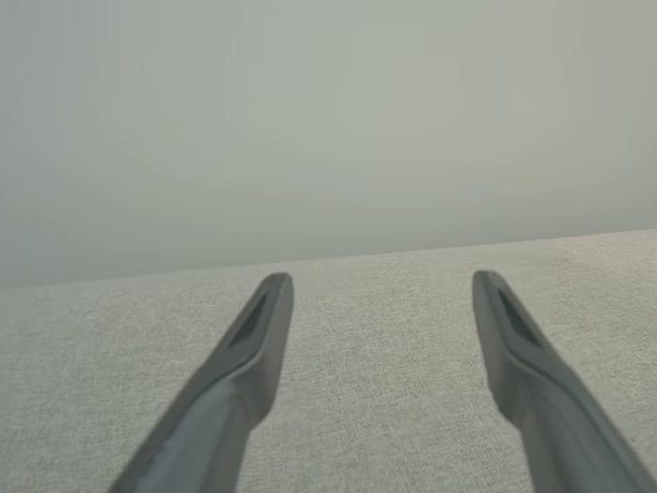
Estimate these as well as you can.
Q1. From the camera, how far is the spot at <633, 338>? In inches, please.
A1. The spot at <633, 338> sits about 11.4 inches away.

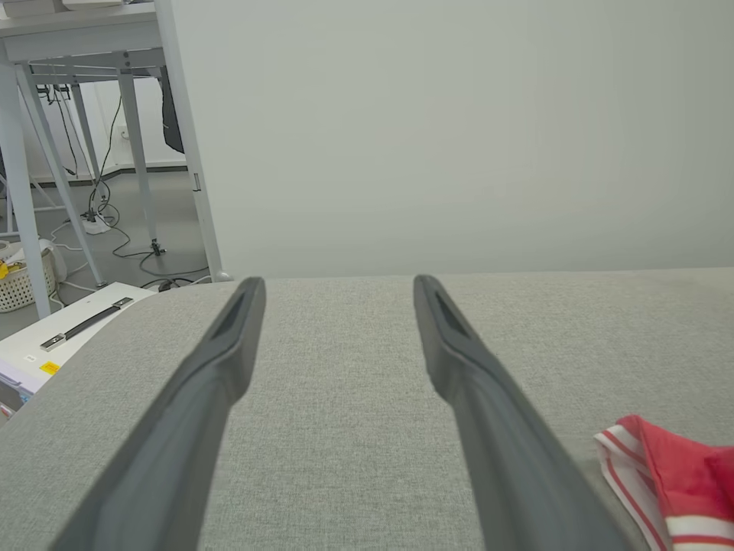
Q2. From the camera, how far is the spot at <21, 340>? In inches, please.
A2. The spot at <21, 340> sits about 24.6 inches away.

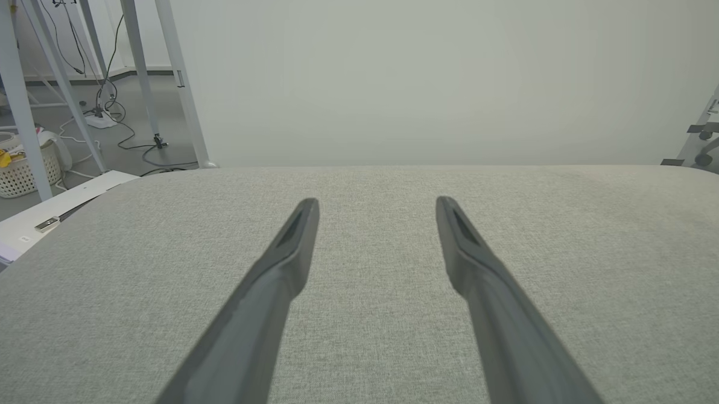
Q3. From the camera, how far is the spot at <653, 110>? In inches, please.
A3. The spot at <653, 110> sits about 23.1 inches away.

